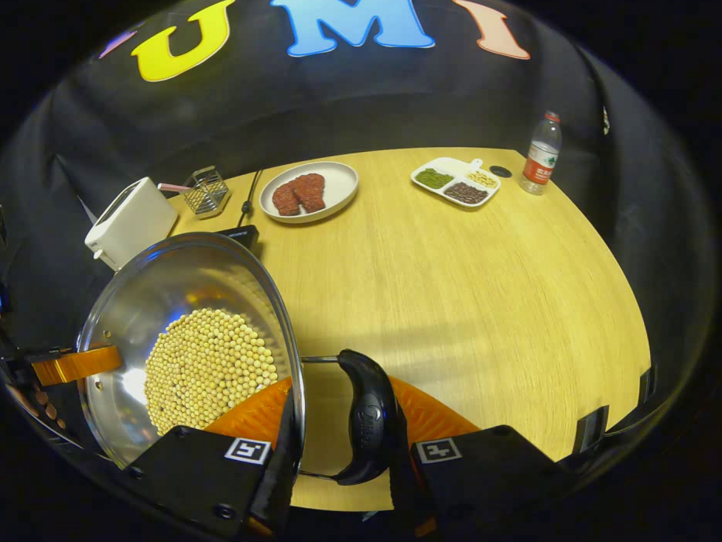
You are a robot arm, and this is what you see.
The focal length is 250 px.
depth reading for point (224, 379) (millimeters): 165
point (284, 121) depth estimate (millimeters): 524
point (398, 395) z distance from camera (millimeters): 108
